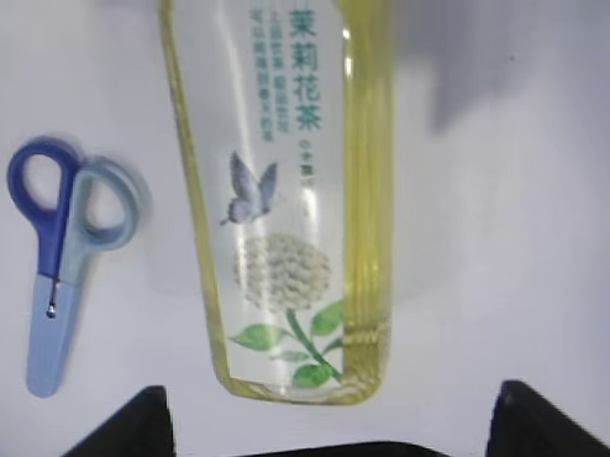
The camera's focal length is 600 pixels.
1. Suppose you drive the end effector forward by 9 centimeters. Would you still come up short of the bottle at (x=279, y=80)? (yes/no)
no
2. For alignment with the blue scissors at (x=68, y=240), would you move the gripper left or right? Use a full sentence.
In the photo, the blue scissors at (x=68, y=240) is found to the left of the gripper.
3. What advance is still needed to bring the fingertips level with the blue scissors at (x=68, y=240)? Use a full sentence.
For the fingertips to be even with the blue scissors at (x=68, y=240), the arm must advance 12.9 centimeters.
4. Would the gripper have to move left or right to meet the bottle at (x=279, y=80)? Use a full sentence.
To line up with the bottle at (x=279, y=80), the gripper must shift left.
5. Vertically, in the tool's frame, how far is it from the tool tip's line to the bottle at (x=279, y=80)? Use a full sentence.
For the arm to point straight at the bottle at (x=279, y=80), its up/down shift in the gripper's own frame is 5.5 centimeters up.
